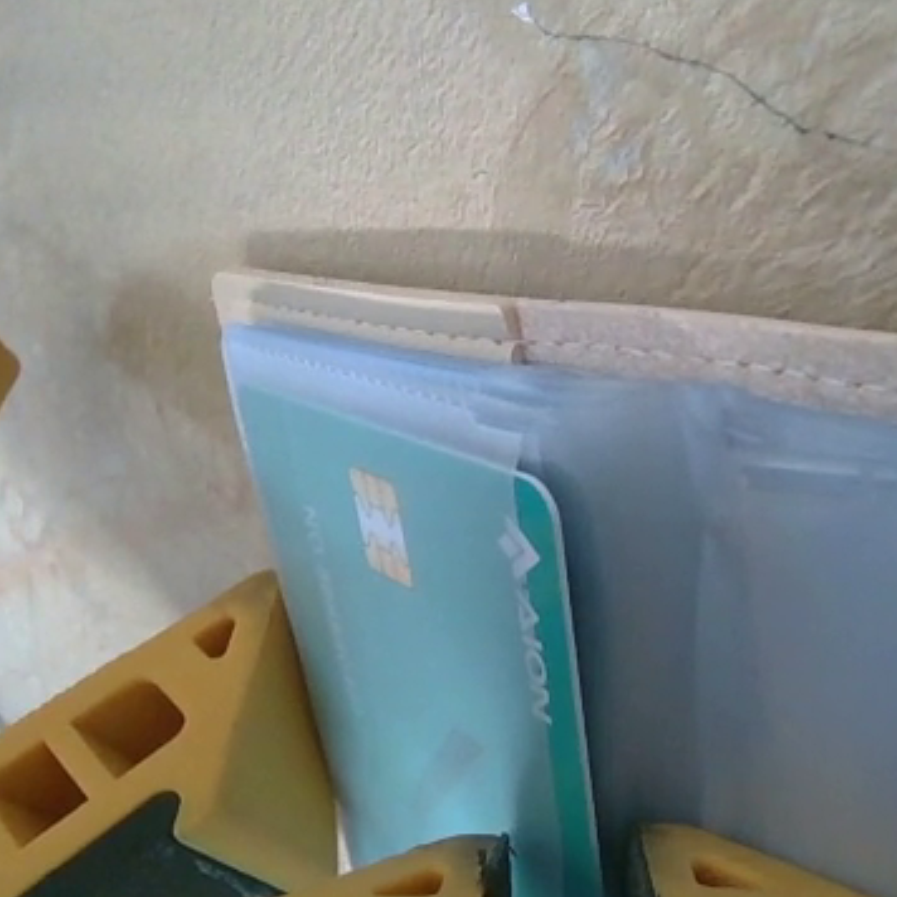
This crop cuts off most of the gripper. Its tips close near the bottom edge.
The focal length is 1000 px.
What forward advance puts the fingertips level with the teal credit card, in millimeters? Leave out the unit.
15
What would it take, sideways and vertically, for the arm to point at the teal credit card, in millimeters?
left: 14 / up: 26
